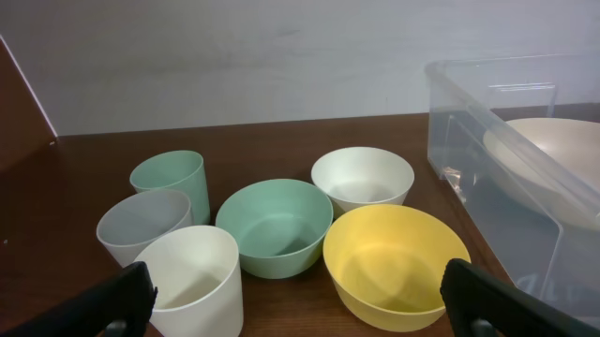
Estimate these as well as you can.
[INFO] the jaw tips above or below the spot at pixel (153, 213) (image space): below
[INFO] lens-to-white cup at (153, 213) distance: 11.8 in
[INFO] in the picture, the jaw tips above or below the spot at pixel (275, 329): above
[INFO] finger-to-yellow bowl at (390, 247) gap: 9.6 in
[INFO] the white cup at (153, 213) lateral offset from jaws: 5.7 in to the left
